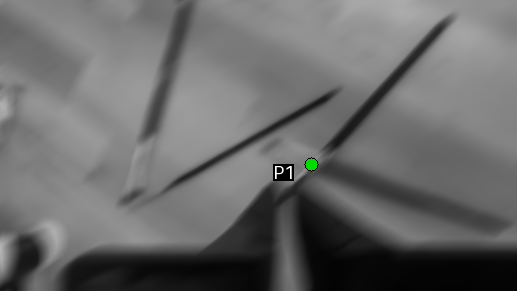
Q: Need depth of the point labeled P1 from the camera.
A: 0.165 m
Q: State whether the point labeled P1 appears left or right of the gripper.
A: right
